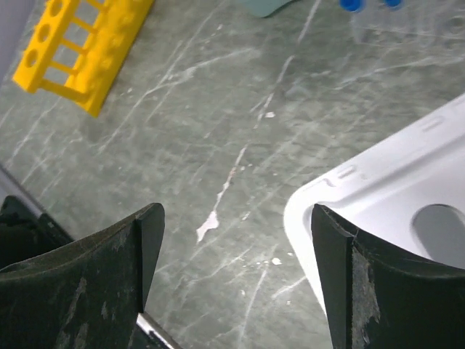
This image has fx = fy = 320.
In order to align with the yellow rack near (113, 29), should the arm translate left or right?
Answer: Left.
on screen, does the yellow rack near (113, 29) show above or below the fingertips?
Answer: Above.
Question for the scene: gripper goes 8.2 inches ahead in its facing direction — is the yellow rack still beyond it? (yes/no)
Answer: Yes.
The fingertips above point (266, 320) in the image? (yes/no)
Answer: Yes.
